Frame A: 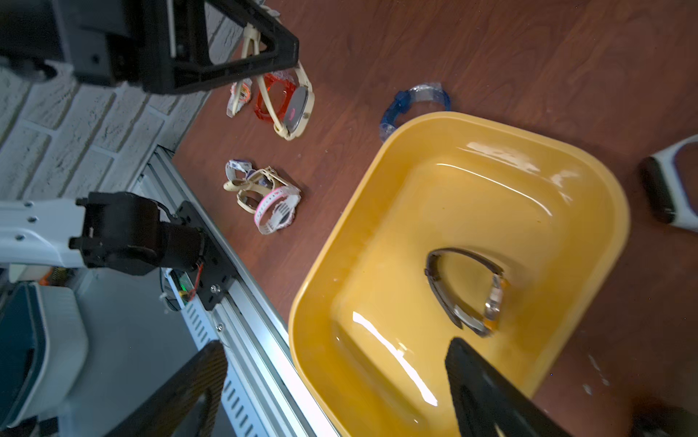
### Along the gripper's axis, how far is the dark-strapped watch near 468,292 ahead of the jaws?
0.102 metres

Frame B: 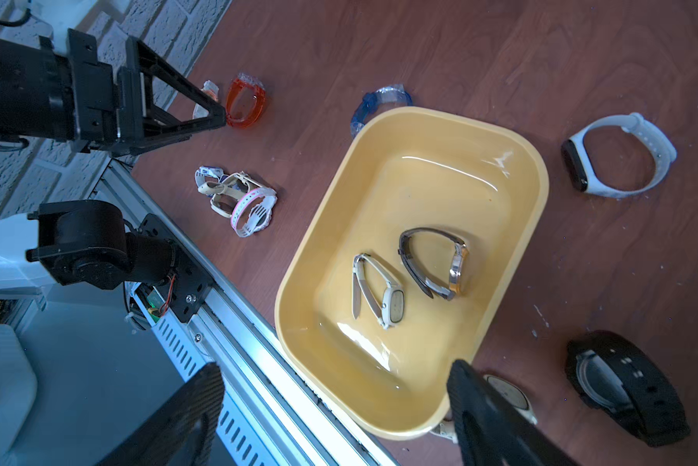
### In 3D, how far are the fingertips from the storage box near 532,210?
0.182 metres

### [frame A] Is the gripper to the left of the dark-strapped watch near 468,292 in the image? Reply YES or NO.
YES

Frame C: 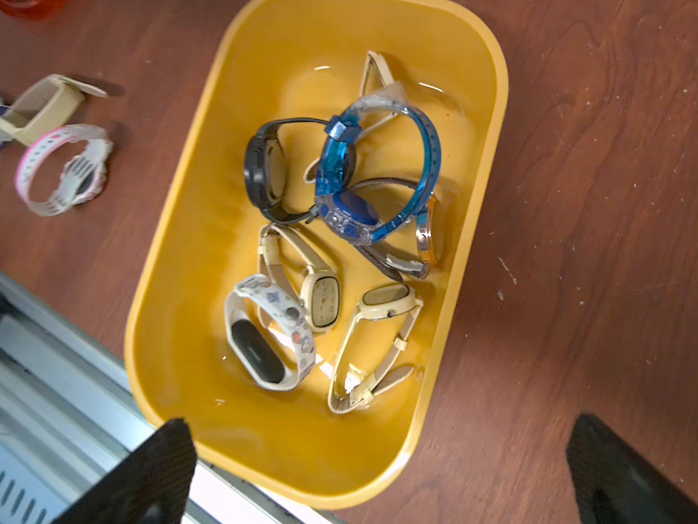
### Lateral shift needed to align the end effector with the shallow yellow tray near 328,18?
left: 0.036 metres

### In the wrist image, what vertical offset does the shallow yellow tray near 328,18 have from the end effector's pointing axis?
up: 0.085 metres

